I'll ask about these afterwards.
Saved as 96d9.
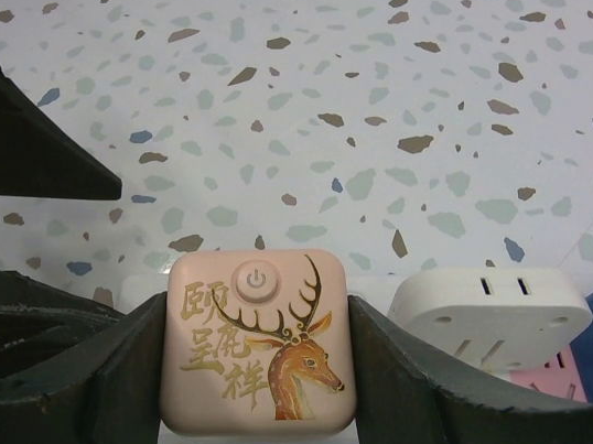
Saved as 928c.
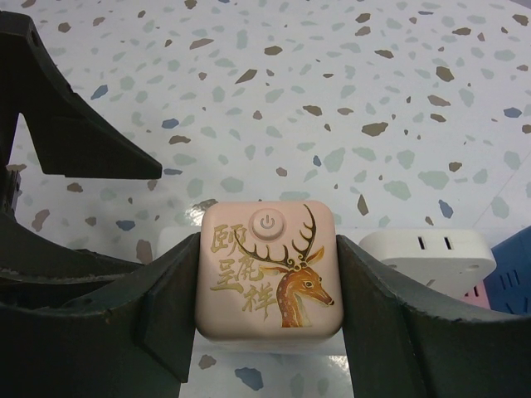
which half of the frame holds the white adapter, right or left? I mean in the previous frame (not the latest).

Right.

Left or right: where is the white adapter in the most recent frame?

Right.

